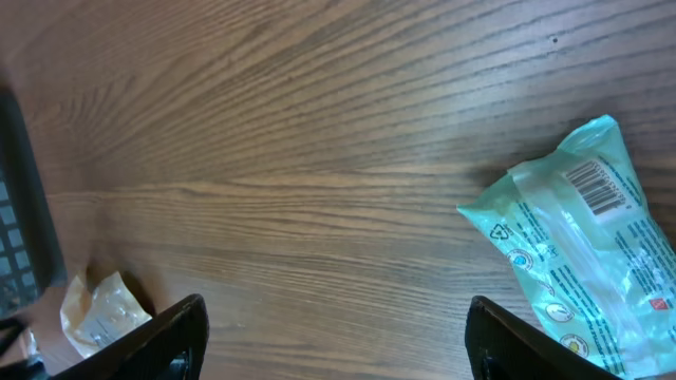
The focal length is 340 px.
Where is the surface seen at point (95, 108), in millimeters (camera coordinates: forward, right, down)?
(414, -292, -98)

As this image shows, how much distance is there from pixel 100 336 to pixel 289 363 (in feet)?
0.866

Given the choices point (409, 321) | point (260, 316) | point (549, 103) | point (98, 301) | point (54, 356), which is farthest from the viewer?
point (54, 356)

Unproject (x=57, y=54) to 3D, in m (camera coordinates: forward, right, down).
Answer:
(0.428, -0.350, -0.170)

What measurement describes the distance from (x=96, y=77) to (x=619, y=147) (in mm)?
489

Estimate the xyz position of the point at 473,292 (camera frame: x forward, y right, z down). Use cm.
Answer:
(23.2, 9.4, 7.1)

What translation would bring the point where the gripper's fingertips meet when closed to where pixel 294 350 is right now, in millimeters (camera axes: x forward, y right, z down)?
(243, -40, 126)

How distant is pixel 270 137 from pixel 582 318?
238 millimetres

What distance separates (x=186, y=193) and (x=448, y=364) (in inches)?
11.59

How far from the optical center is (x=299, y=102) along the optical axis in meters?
0.265

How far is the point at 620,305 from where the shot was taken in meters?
0.160

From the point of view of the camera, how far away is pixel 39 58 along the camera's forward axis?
1.490 ft

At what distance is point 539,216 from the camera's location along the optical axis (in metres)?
0.171

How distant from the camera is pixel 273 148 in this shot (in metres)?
0.289

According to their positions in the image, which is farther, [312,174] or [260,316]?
[260,316]

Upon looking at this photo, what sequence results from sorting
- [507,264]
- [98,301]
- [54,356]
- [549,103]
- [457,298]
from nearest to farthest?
[549,103], [507,264], [457,298], [98,301], [54,356]

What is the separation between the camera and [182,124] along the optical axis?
340mm

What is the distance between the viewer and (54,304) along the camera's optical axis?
657 millimetres

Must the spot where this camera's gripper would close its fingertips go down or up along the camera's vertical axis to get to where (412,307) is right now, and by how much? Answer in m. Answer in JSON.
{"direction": "down", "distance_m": 0.055}

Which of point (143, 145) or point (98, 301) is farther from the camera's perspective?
point (98, 301)

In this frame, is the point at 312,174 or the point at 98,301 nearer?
the point at 312,174

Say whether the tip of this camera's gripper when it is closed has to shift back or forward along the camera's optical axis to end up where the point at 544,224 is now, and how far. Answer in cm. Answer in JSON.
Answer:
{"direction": "forward", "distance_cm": 7.6}

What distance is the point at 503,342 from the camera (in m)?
0.073

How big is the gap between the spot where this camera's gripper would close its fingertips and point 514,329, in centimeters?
4.5

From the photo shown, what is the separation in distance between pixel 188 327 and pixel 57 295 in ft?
2.461

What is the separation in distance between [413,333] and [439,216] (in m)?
0.098

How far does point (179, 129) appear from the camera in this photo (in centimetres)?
34.4
